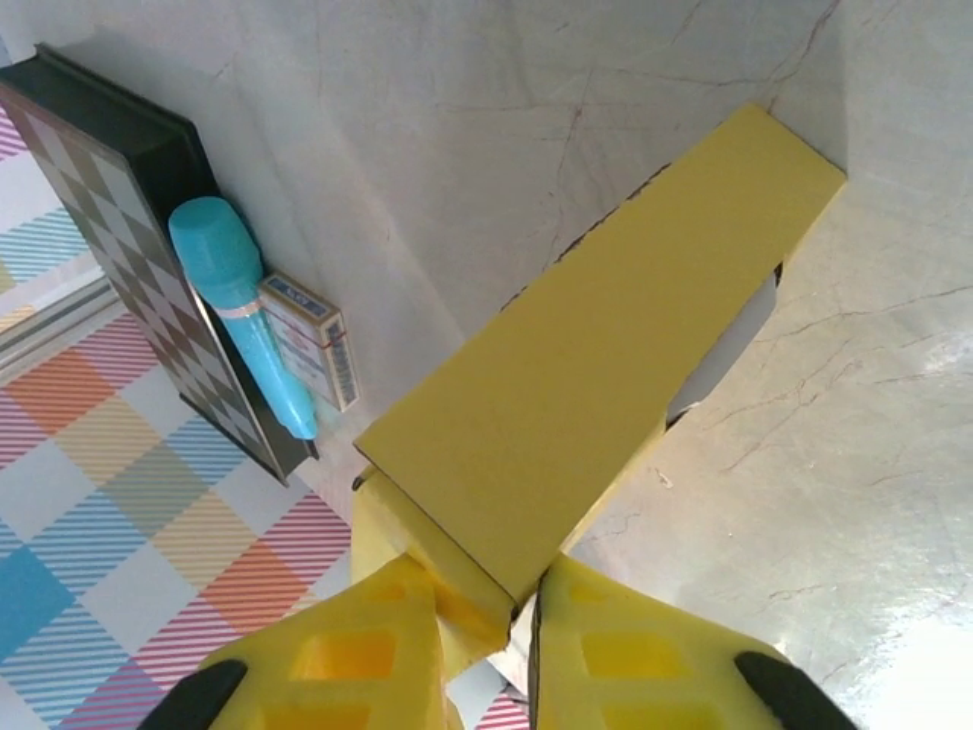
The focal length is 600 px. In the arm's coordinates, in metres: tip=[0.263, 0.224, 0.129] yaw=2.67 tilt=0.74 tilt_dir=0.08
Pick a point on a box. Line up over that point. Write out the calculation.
Box: at (306, 323)
Going straight down, the gripper lands at: (489, 592)
Offset right in the image ~ -0.226 m
Offset up in the image ~ -0.151 m (measured in the arm's xy plane; from this camera angle, the point appears above the landing spot)
Image right, in the arm's axes = (cos(yaw), sin(yaw)) = (cos(2.67), sin(2.67)) = (-0.891, 0.454)
Image up, in the arm's axes = (-sin(yaw), cos(yaw)) = (-0.454, -0.891)
Move = offset right * image right + offset up * image up = -0.226 * (-0.891, 0.454) + (-0.151) * (-0.454, -0.891) = (0.270, 0.032) m
Target = tip + move = (0.263, 0.224) + (0.270, 0.032) = (0.533, 0.256) m
Distance to move = sqrt(0.270**2 + 0.032**2) = 0.272 m
Lined up before moving (within 0.02 m)? 0.272 >= 0.02, so no
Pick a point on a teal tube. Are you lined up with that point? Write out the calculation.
Teal tube: at (218, 251)
Going straight down, the gripper lands at: (489, 592)
Offset right in the image ~ -0.278 m
Offset up in the image ~ -0.114 m (measured in the arm's xy plane; from this camera angle, the point appears above the landing spot)
Image right, in the arm's axes = (cos(yaw), sin(yaw)) = (cos(2.67), sin(2.67)) = (-0.891, 0.454)
Image up, in the arm's axes = (-sin(yaw), cos(yaw)) = (-0.454, -0.891)
Move = offset right * image right + offset up * image up = -0.278 * (-0.891, 0.454) + (-0.114) * (-0.454, -0.891) = (0.299, -0.025) m
Target = tip + move = (0.263, 0.224) + (0.299, -0.025) = (0.562, 0.199) m
Distance to move = sqrt(0.299**2 + (-0.025)**2) = 0.300 m
Lined up (within 0.02 m)? 0.300 >= 0.02, so no
